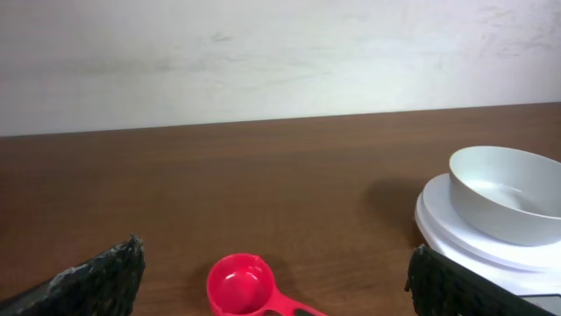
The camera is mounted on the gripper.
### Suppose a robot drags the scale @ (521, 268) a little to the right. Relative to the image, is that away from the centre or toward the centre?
away from the centre

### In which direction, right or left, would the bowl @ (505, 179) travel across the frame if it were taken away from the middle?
right

